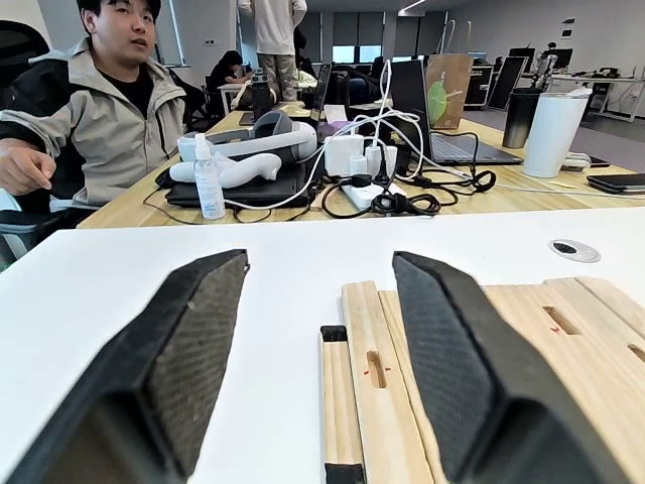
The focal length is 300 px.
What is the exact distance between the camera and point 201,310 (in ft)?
0.23

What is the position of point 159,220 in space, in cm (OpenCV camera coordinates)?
(-26.7, -5.0, 50.9)

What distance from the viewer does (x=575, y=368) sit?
222mm

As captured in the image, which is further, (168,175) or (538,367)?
(168,175)

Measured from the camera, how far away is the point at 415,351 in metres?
0.08

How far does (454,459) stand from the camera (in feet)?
0.20

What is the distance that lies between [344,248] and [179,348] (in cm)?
36.5

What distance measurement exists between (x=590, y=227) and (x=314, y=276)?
1.439 ft

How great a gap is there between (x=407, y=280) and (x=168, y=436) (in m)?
0.07

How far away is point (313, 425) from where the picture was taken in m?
0.21

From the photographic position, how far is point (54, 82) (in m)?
0.76

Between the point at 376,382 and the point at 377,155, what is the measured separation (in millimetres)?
459

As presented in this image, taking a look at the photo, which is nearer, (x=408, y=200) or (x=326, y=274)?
(x=326, y=274)

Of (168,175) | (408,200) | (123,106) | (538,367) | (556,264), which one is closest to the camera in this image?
(538,367)

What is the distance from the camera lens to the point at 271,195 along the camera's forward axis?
546 millimetres

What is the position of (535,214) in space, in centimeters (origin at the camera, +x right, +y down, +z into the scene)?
(35.9, -6.0, 51.1)

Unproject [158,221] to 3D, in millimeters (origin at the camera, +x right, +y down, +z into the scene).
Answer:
(-267, -48, 506)

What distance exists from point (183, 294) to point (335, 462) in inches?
6.34

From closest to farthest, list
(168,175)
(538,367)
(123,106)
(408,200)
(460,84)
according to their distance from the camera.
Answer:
(538,367)
(408,200)
(168,175)
(123,106)
(460,84)

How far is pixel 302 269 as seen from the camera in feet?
1.23

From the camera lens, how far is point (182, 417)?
0.199 ft

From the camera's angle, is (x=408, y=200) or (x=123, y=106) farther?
(x=123, y=106)

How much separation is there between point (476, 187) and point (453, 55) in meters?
0.82
